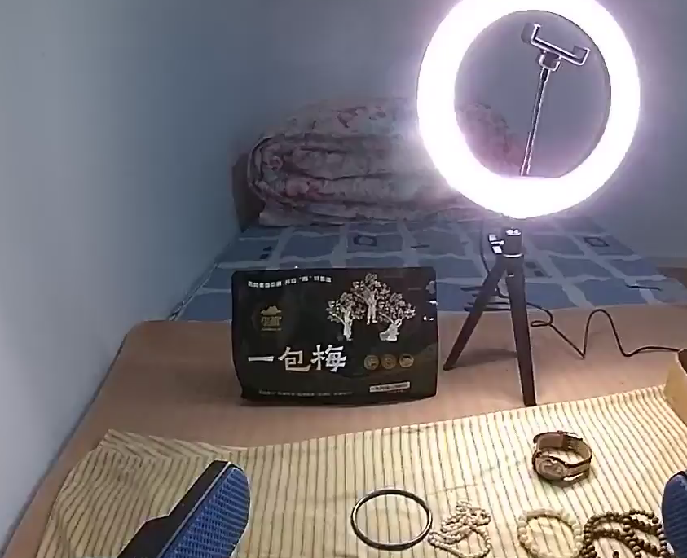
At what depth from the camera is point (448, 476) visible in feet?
1.441

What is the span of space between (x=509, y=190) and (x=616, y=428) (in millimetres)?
287

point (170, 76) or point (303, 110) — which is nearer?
point (170, 76)

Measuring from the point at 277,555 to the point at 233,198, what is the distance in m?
1.063

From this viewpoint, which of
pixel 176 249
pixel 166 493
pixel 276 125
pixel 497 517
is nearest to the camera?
pixel 497 517

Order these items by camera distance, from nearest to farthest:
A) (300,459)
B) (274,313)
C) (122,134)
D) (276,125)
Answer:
(300,459), (274,313), (122,134), (276,125)

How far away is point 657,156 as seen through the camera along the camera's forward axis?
5.464 feet

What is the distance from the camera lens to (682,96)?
1563 millimetres

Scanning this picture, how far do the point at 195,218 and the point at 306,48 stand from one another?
0.903 m

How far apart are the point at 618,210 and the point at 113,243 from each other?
1.790m

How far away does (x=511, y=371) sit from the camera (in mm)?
610

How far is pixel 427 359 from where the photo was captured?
1.834 feet

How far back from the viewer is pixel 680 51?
1.497 m

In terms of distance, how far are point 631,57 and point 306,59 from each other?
1.372 metres

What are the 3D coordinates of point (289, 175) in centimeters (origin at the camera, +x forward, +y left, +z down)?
(129.4, 14.6, -26.9)

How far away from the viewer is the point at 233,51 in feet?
3.977

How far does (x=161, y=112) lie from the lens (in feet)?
2.751

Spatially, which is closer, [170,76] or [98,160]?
[98,160]

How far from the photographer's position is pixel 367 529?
0.390 m

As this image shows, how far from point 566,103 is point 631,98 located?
4.396 feet

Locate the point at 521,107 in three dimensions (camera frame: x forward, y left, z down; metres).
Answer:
(1.663, -0.613, -0.632)

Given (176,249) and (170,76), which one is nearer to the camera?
(170,76)

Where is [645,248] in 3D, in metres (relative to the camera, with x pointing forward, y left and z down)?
(1.811, -1.232, -0.149)
